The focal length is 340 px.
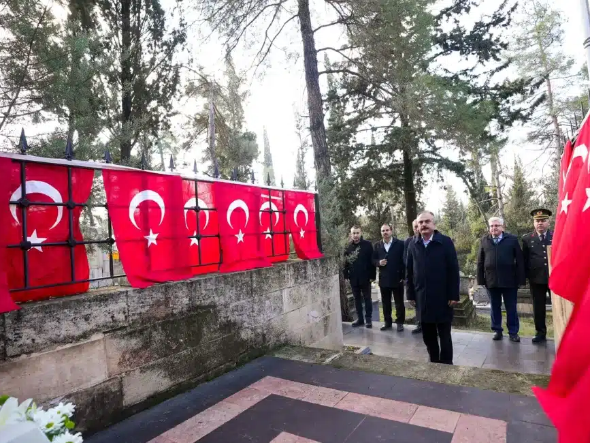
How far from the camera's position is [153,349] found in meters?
2.99

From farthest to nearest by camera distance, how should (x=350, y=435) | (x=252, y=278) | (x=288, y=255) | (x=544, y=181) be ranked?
(x=544, y=181) > (x=288, y=255) > (x=252, y=278) > (x=350, y=435)

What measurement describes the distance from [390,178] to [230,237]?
36.5 feet

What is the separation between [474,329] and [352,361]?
268 inches

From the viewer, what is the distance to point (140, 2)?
11.6 m

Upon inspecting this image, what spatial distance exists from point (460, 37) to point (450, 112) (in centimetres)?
510

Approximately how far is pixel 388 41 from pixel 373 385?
9.11 m

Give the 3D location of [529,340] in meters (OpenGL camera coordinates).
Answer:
(4.18, -2.11, -5.86)

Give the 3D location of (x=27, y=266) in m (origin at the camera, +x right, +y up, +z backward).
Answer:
(-1.83, -0.31, -2.48)

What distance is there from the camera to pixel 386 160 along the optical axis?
13.8 metres

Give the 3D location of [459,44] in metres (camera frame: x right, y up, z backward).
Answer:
(6.29, 6.71, -12.70)

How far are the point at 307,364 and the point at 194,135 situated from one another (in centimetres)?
1358

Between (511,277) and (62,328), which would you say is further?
(511,277)

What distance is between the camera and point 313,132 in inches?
362

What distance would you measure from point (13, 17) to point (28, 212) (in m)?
7.69

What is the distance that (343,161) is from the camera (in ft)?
44.6

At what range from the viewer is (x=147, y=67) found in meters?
11.4

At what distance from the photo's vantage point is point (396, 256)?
6981 mm

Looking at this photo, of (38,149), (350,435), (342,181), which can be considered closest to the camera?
(350,435)

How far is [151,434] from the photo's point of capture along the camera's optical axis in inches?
97.5

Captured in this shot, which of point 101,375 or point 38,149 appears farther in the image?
point 38,149

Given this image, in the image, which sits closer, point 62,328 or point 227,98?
point 62,328

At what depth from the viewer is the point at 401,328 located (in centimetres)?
713
